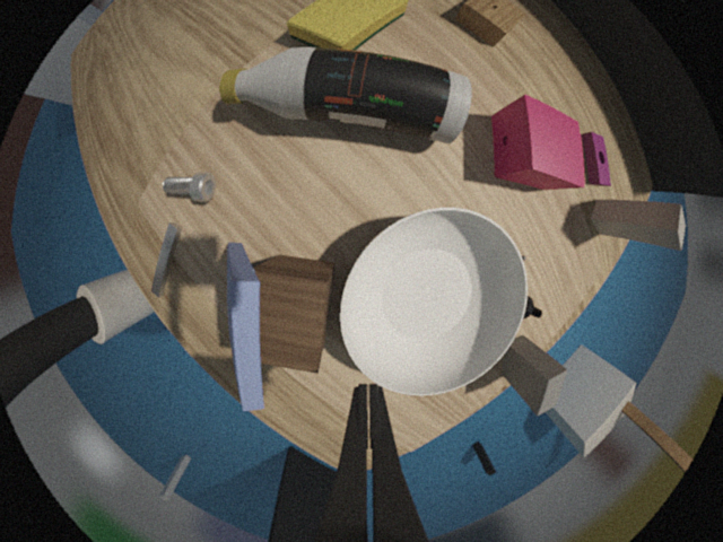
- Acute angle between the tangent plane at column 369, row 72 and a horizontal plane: 8 degrees
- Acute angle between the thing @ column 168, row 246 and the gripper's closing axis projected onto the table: 56 degrees
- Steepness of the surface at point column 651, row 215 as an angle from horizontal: 90 degrees
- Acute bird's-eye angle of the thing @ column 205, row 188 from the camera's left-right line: 11 degrees
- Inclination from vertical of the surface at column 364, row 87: 60 degrees
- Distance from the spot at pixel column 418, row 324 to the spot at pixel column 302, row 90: 0.199 m
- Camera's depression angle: 77 degrees
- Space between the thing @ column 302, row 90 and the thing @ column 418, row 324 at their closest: 0.050 m
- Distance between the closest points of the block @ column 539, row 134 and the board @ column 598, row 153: 0.084 m
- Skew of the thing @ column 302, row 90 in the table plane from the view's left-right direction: 9 degrees
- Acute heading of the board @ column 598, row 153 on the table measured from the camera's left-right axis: 83 degrees
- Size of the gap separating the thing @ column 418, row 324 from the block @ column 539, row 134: 0.050 m
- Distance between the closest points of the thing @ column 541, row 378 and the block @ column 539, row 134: 0.156 m
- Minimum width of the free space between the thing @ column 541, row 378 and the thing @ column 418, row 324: 0.040 m
